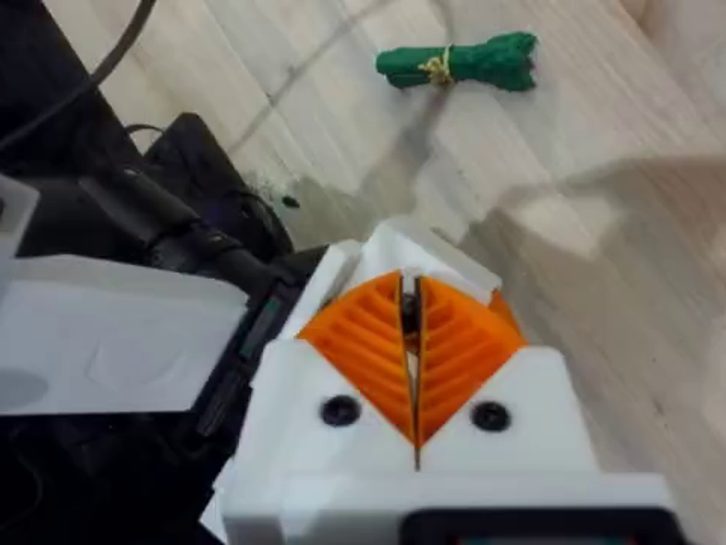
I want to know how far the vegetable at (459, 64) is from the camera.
34.5 centimetres
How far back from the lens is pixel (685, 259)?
32.8 centimetres
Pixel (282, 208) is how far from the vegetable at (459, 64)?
17.7 centimetres
